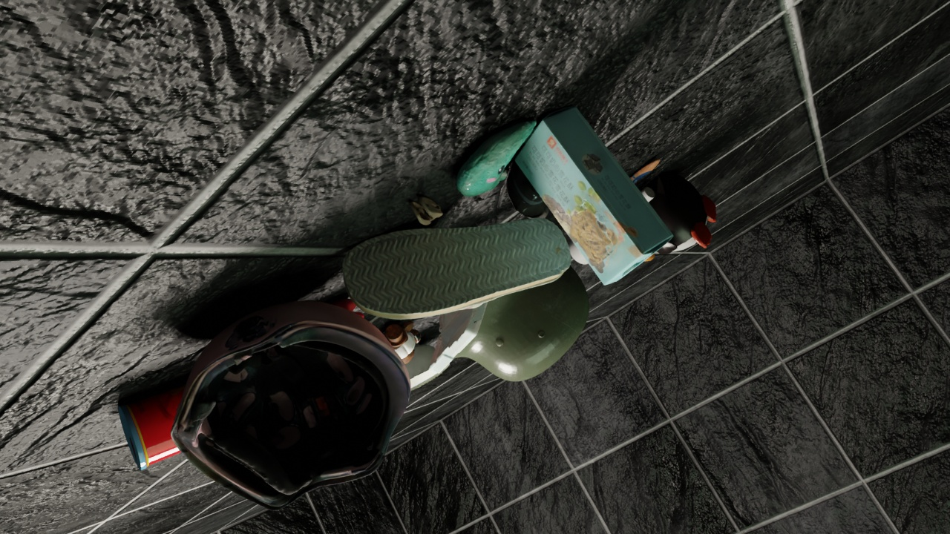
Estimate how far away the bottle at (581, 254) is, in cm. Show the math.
Edges: (573, 260), (643, 191)
Real size ≈ 17.0 cm
Size in the image = √((643 − 573)² + (260 − 191)²) = 98 px
Focal length ≈ 680 px
Distance = focal length × real size / size in the image = 680 × 17.0 / 98 = 118.0 cm
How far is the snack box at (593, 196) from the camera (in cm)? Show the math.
Edges: (537, 124), (641, 263)
Real size ≈ 17.8 cm
Size in the image = √((641 − 537)² + (263 − 124)²) = 174 px
Distance = focal length × real size / size in the image = 680 × 17.8 / 174 = 69.6 cm
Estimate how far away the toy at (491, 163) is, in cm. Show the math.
Edges: (534, 120), (461, 193)
Real size ≈ 10.5 cm
Size in the image = √((534 − 461)² + (193 − 120)²) = 103 px
Distance = focal length × real size / size in the image = 680 × 10.5 / 103 = 69.3 cm
